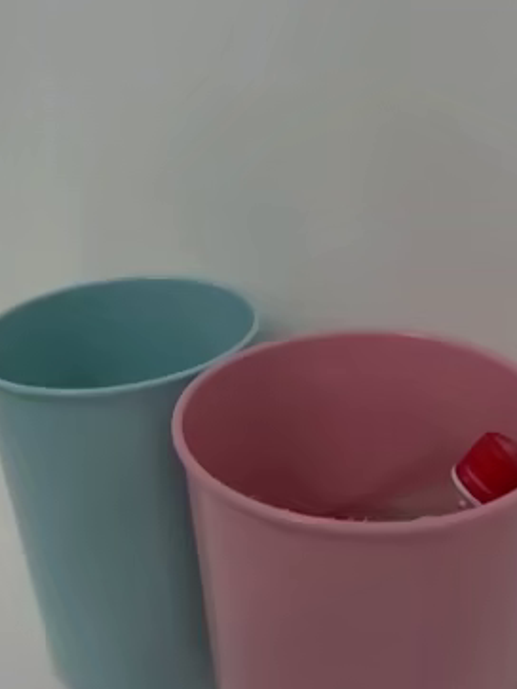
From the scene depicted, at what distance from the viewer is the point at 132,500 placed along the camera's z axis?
0.379 metres

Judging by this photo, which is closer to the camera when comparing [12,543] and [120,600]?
[120,600]

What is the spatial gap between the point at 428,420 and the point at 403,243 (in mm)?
94

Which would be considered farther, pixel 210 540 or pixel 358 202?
pixel 358 202

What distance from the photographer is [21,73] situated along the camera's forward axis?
1.945 ft

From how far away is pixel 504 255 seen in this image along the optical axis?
360 millimetres

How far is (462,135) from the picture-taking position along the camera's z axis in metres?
0.354

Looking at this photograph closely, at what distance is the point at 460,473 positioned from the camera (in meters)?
0.336

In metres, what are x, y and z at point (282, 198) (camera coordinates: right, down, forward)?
(0.014, -0.088, 0.445)

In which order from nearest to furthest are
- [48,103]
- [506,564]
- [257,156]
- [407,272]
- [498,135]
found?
1. [506,564]
2. [498,135]
3. [407,272]
4. [257,156]
5. [48,103]

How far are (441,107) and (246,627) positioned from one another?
0.252 metres

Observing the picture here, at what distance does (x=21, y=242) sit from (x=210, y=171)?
277 mm

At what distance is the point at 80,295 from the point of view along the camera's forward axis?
486mm

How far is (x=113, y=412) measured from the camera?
13.99 inches

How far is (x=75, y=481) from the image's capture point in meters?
0.375

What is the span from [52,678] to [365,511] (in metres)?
0.228

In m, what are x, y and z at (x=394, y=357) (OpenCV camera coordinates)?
(0.070, 0.007, 0.388)

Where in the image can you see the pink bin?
[373,617]
